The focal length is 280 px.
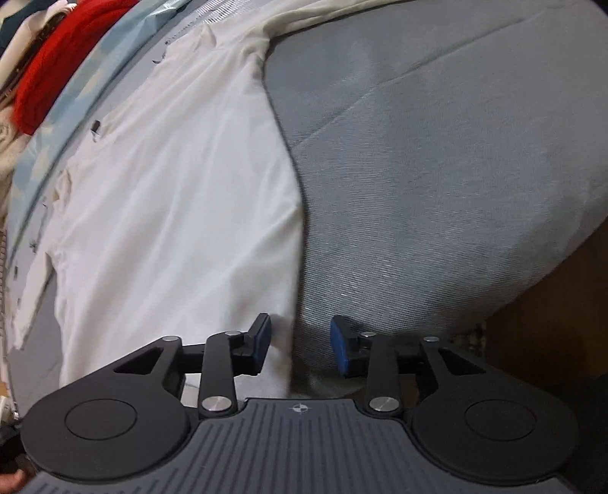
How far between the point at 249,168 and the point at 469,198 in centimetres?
16.6

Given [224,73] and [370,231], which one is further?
[224,73]

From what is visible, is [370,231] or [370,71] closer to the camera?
[370,231]

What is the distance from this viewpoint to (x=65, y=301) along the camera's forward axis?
0.337 meters

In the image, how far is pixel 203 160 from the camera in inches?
9.75

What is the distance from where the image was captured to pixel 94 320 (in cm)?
25.7

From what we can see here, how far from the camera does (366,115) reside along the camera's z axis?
198 millimetres

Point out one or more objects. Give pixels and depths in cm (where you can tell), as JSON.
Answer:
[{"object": "grey cushion", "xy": [437, 171], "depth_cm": 16.8}, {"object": "red garment", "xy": [57, 57]}]

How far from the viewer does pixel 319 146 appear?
0.208 m

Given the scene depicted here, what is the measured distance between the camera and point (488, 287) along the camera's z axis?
5.53 inches

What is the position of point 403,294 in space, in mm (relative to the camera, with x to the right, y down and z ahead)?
(60, 23, 158)

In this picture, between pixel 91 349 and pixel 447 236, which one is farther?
pixel 91 349

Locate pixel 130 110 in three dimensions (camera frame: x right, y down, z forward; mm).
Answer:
(-268, -228, 350)

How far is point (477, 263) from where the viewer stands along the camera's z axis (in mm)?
146

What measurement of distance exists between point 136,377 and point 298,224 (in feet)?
0.478

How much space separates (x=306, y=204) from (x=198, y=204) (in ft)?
0.330

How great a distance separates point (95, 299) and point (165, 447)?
11.54 inches

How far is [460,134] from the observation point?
16.5cm
